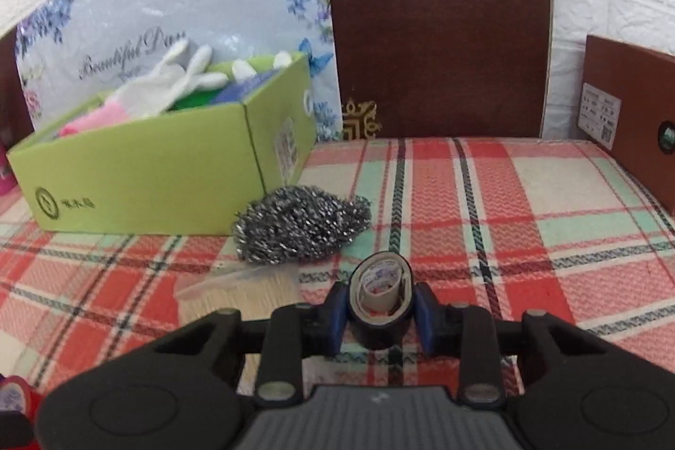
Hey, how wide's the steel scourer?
Around 42 millimeters across.

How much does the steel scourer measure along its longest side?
Looks like 78 millimeters.

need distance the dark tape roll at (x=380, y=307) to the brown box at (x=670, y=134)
About 246 millimeters, straight-line.

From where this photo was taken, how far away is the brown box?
Looks like 192 millimeters.

